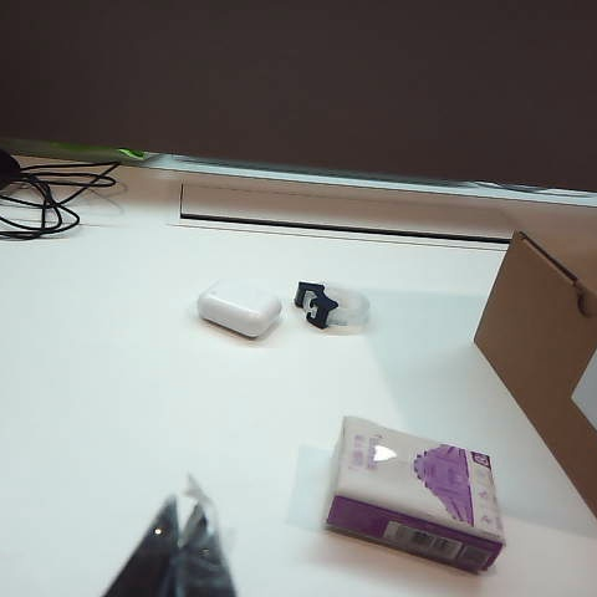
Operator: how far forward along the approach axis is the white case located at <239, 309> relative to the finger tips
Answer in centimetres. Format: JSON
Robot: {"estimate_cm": 27.6}
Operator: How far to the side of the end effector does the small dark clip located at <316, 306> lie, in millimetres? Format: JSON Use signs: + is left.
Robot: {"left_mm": -63}
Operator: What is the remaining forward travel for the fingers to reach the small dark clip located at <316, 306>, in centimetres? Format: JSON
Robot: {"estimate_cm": 29.3}
